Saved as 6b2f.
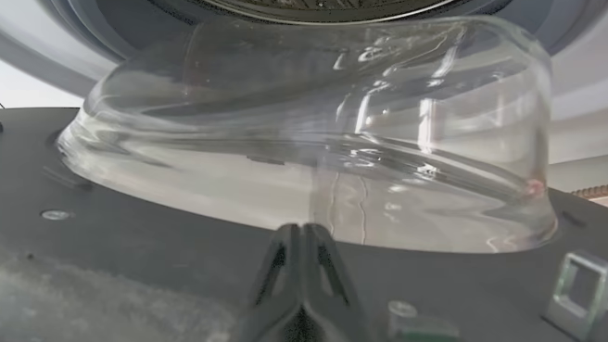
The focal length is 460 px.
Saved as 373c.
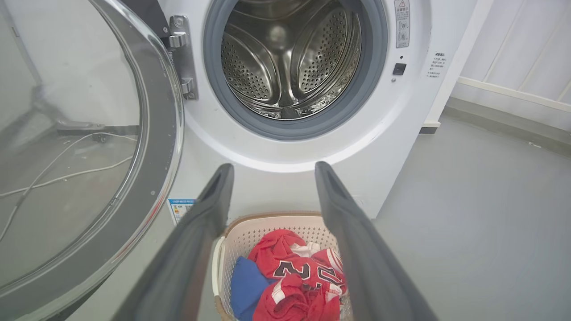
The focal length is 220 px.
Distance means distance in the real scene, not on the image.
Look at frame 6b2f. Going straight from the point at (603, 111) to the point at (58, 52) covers sixteen inches.
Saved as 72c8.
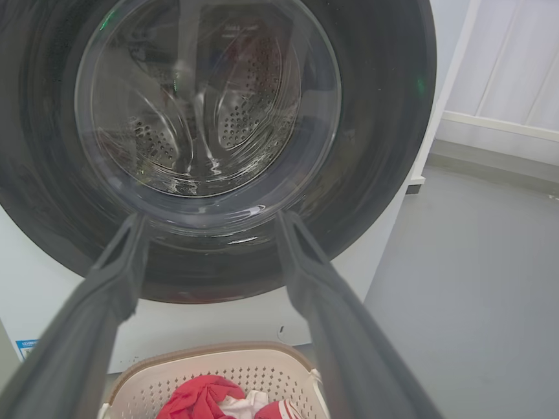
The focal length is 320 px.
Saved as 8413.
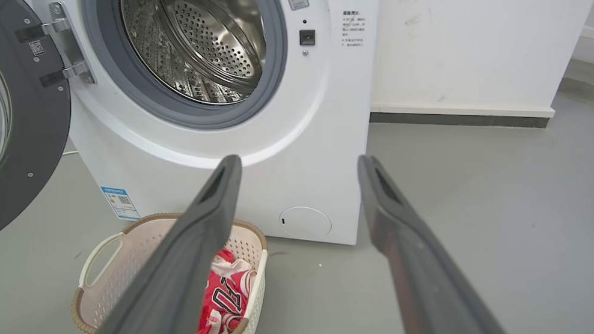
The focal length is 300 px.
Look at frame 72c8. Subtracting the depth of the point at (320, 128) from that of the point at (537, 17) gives forty-four inches.
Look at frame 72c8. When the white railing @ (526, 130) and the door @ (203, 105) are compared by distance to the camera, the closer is the door.
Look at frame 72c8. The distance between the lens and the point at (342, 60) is fourteen inches.
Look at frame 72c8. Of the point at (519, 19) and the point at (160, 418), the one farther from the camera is the point at (519, 19).
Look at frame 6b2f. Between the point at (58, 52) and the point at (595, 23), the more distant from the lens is the point at (58, 52).
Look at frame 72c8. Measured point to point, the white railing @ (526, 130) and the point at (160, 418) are eighty inches apart.
